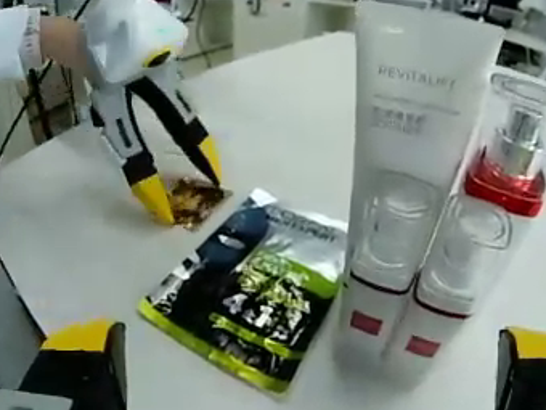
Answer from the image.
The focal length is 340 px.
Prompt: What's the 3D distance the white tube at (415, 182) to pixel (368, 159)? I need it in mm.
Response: 24 mm

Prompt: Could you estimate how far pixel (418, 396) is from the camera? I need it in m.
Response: It's roughly 0.167 m from the lens.

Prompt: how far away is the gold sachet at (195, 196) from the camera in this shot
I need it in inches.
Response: 12.9 in or so.

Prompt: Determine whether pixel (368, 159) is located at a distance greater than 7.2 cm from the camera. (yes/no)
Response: Yes

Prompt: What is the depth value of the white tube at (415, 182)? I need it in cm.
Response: Close to 13.2 cm.

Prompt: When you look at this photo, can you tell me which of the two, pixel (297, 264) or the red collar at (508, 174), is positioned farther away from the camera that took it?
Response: I think pixel (297, 264).

